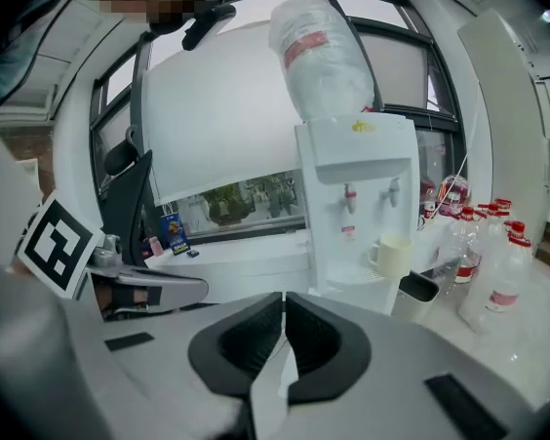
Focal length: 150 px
Q: Which one is less deep in the scene, the point at (x=282, y=97) or the cream cup @ (x=390, y=256)? Use a full sentence.
A: Of the point at (x=282, y=97) and the cream cup @ (x=390, y=256), nearest the camera position is the cream cup @ (x=390, y=256).
Q: Estimate how far from the lens the point at (x=304, y=282) is. Use a full sentence.
A: The z-distance from the camera to the point at (x=304, y=282) is 28.1 inches.
Q: Estimate how far from the lens the point at (x=416, y=186) is. Use a full sentence.
A: The point at (x=416, y=186) has a depth from the camera of 10.8 inches.
Q: 50 inches — is the point at (x=207, y=123) closer than that to the camera?
A: Yes
